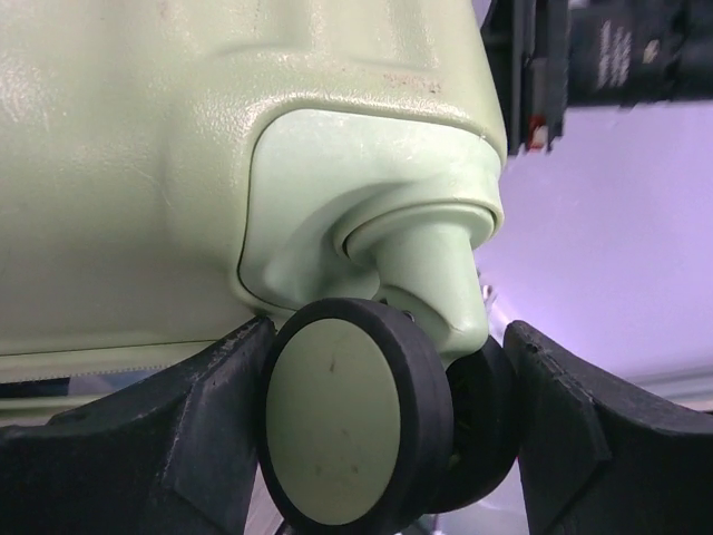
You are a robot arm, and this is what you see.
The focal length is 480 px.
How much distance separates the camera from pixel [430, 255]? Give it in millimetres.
roughly 119 millimetres
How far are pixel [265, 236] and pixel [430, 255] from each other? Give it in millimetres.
roughly 40 millimetres
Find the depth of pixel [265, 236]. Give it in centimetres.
roughly 11.8 centimetres
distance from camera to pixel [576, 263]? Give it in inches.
roughly 22.6 inches
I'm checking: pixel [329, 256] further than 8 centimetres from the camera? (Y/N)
Y
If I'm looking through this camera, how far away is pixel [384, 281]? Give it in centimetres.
roughly 12.5 centimetres
